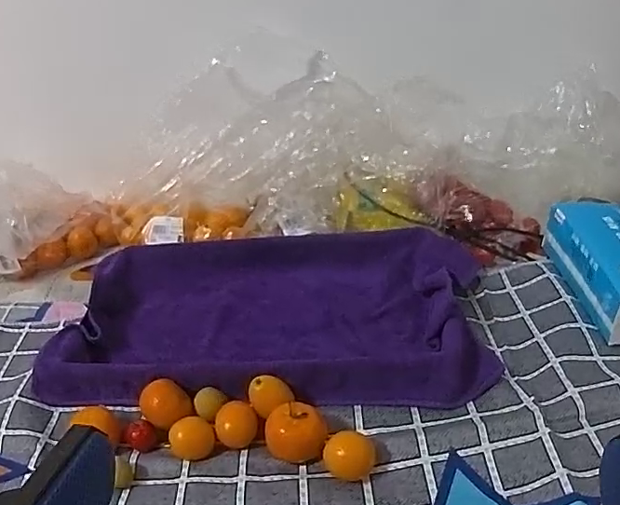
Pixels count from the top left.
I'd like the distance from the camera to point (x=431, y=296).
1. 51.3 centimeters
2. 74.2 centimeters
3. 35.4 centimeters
1.
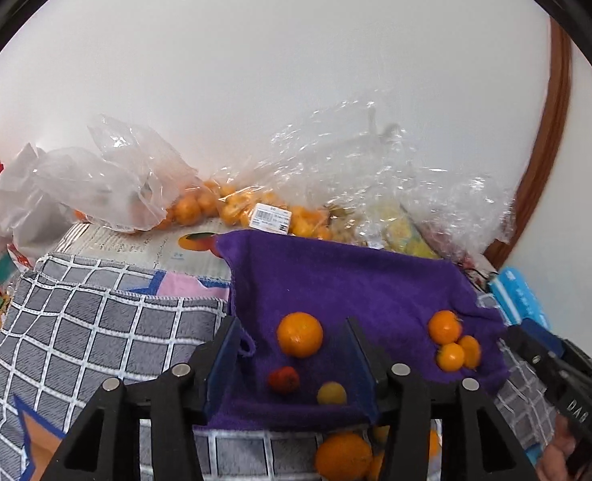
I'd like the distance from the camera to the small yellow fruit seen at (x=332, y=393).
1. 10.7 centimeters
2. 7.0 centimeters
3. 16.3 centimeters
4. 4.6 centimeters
3.
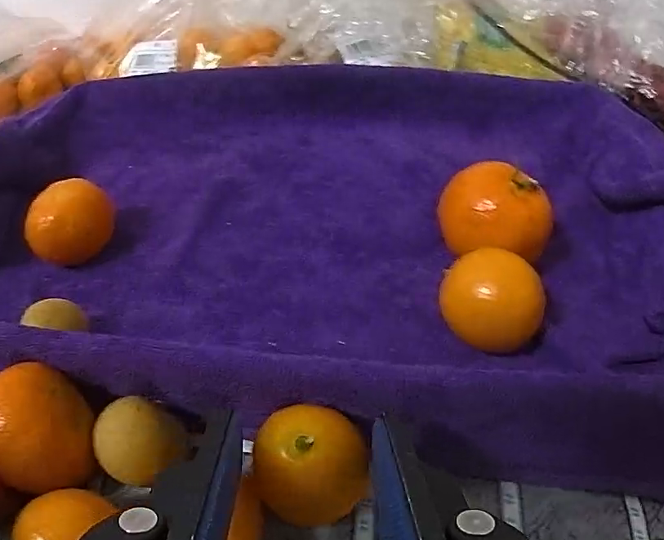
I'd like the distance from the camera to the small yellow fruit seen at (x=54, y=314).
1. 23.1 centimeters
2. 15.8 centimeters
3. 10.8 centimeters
2.
